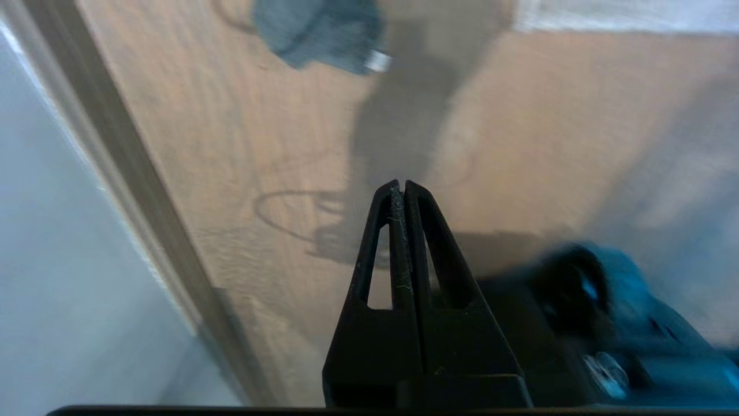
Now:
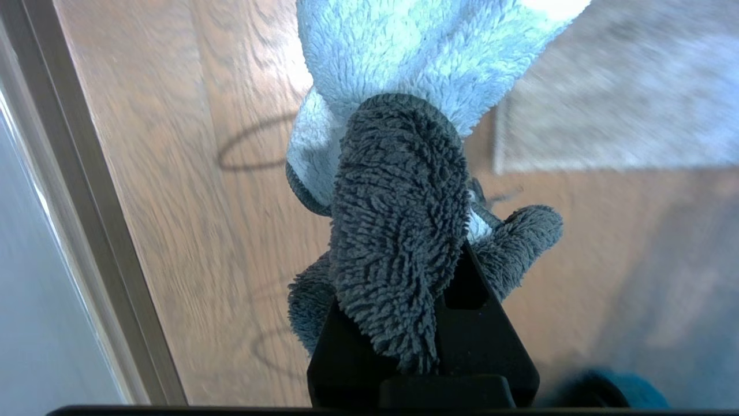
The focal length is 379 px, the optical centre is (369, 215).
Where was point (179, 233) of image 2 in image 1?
[169, 86]
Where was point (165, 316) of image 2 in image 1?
[167, 174]
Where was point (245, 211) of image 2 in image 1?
[238, 64]
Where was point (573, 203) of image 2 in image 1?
[599, 71]
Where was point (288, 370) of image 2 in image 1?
[290, 230]
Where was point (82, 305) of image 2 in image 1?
[80, 157]
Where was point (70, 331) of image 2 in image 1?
[73, 182]
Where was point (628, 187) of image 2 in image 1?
[665, 55]
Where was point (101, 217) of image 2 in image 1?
[81, 63]
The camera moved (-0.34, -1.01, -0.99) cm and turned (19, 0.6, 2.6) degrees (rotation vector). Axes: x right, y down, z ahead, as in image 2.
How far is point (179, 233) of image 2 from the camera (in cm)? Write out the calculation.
In image 1: (169, 86)
Lens distortion: small
Corrected for the turn = (169, 86) rotated by (-19, -0.6, -2.6) degrees = (171, 225)
Parallax in x = 171 − 179 = -8 px, too small to triangulate
Depth by eye ≈ 42.1 cm
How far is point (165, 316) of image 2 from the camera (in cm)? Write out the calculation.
In image 1: (167, 174)
Lens distortion: small
Corrected for the turn = (167, 174) rotated by (-19, -0.6, -2.6) degrees = (158, 311)
Parallax in x = 158 − 165 = -7 px, too small to triangulate
Depth by eye ≈ 46.9 cm
